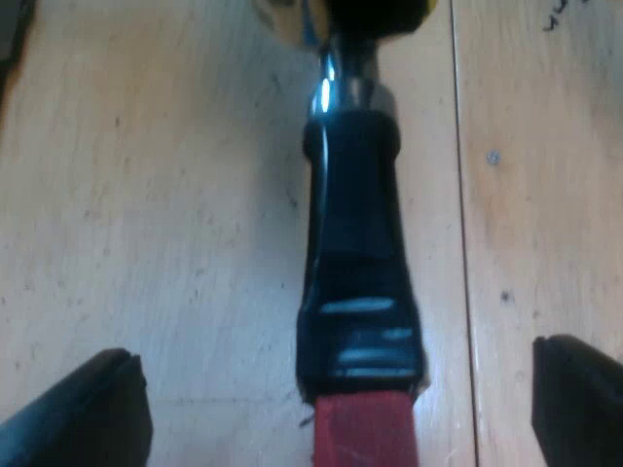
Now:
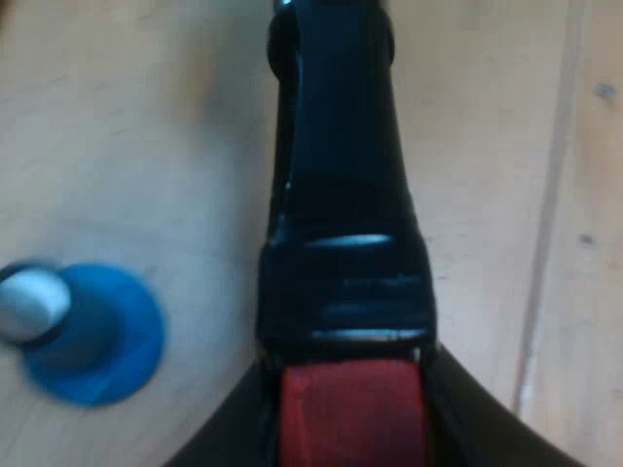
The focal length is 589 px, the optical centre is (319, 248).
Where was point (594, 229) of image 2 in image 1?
[512, 285]
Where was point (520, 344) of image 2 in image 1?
[468, 407]
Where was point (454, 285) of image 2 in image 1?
hidden
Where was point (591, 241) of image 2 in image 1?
[508, 297]
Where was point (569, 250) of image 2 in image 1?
[494, 310]
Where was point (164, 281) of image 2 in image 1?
hidden
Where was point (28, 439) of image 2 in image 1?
out of view
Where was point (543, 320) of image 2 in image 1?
[484, 380]
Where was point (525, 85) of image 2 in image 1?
[423, 173]
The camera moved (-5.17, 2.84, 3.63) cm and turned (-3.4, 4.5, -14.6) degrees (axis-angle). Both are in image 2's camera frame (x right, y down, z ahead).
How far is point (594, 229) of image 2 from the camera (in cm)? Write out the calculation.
Same point in image 1: (512, 285)
Lens distortion: small
Without the rotation = (512, 285) rotated by (3.4, -4.5, 14.6) degrees = (451, 290)
Parallax in x = 451 - 594 = -143 px
Pixels from centre = 451 - 319 = 132 px
Depth = (focal length * move right - pixels from centre * move ahead) / parallax = (589 * (-5.17) - 132 * 3.63) / (-143) = (-3045.13 - 479.16) / (-143) = -3524.29 / (-143) = 24.6 cm
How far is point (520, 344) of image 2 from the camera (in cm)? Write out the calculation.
Same point in image 1: (468, 407)
Lens distortion: small
Without the rotation = (468, 407) rotated by (3.4, -4.5, 14.6) degrees = (379, 394)
Parallax in x = 379 - 520 = -141 px
Pixels from centre = 379 - 319 = 60 px
Depth = (focal length * move right - pixels from centre * move ahead) / parallax = (589 * (-5.17) - 60 * 3.63) / (-141) = (-3045.13 - 217.8) / (-141) = -3262.93 / (-141) = 23.1 cm
